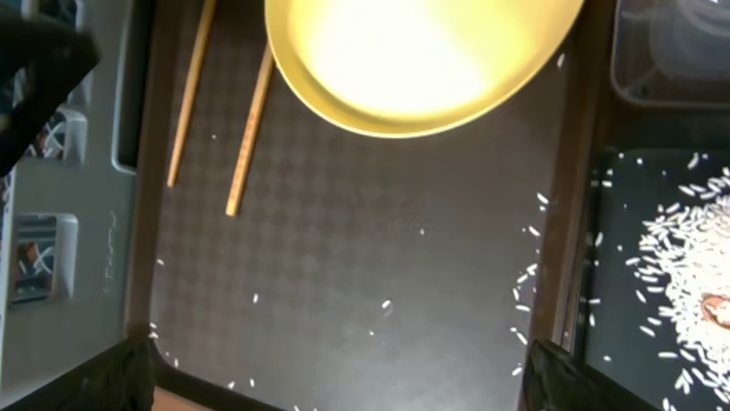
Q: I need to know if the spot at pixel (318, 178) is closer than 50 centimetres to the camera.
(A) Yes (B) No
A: (A) Yes
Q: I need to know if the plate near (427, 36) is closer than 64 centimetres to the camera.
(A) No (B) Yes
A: (B) Yes
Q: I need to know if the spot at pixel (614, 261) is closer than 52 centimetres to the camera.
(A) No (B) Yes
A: (B) Yes
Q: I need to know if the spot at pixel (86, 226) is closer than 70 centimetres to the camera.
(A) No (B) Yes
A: (B) Yes
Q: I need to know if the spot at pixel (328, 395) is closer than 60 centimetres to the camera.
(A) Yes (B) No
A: (A) Yes
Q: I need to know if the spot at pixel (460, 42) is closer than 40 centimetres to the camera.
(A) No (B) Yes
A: (B) Yes
